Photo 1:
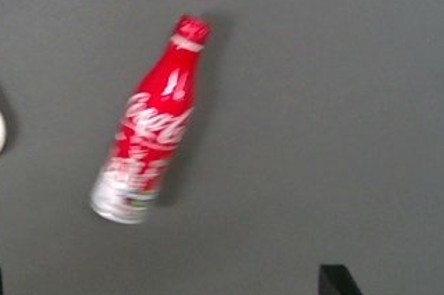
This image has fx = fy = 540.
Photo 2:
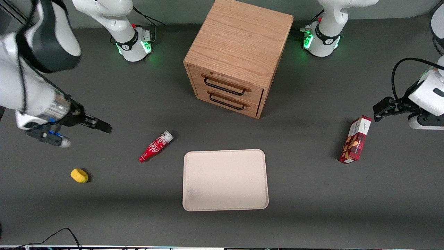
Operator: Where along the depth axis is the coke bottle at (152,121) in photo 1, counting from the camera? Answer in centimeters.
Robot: ~43.2 cm.
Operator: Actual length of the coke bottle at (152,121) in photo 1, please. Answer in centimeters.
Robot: ~18.9 cm.
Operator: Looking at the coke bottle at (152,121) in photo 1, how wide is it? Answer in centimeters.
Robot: ~5.2 cm.
